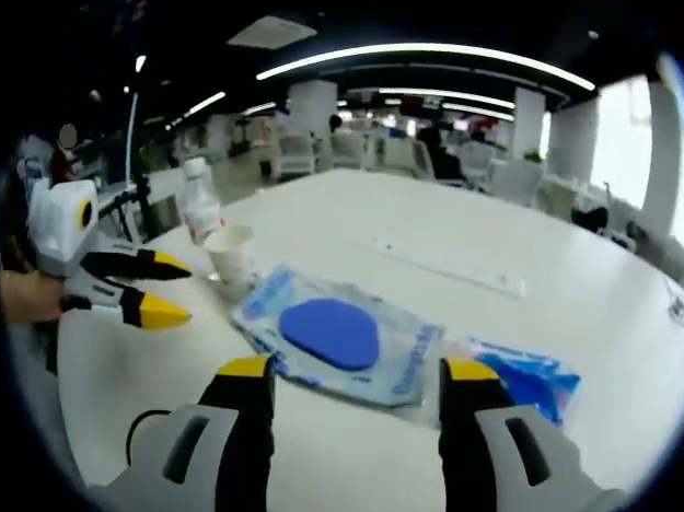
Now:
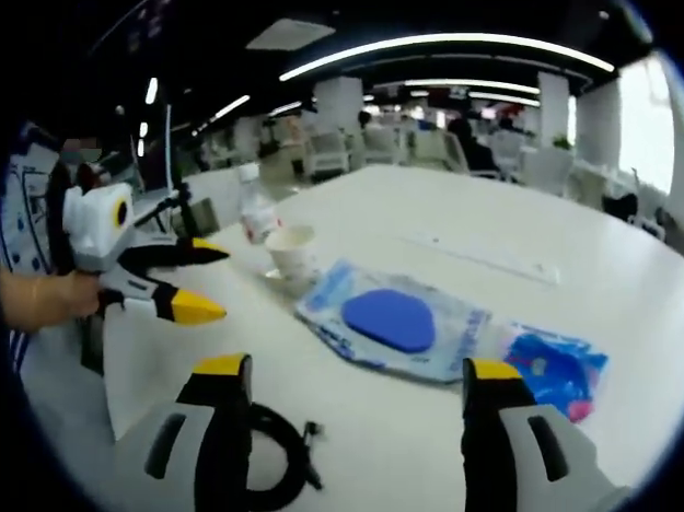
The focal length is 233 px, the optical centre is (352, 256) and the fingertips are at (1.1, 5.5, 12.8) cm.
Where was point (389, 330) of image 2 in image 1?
[328, 345]
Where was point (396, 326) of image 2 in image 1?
[337, 340]
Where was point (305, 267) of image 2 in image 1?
[243, 271]
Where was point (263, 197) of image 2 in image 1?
[207, 194]
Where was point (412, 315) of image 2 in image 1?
[354, 328]
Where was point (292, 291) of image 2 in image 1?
[230, 297]
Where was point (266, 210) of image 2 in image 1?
[210, 208]
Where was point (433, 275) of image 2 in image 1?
[384, 284]
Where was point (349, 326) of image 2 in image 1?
[285, 338]
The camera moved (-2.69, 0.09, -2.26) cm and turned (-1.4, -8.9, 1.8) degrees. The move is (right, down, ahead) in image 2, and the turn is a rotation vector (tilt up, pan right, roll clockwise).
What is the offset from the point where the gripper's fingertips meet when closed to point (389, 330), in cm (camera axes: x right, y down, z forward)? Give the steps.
Same point in image 1: (328, 345)
Lens distortion: too large to triangulate
Depth by eye: about 23.4 cm
Right of the camera: about 3.8 cm
Down from the camera: about 7.8 cm
From the fingertips = (right, down, depth) - fingertips = (3.8, 7.8, 23.4) - (1.1, 5.5, 12.8) = (2.7, 2.3, 10.6) cm
Between the fingers? no
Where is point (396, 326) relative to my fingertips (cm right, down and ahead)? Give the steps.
Same point in image 1: (337, 340)
Lens distortion: too large to triangulate
Depth by eye: about 23.7 cm
Right of the camera: about 4.7 cm
Down from the camera: about 7.5 cm
From the fingertips = (right, down, depth) - fingertips = (4.7, 7.5, 23.7) - (1.1, 5.5, 12.8) = (3.6, 2.0, 10.9) cm
Between the fingers? no
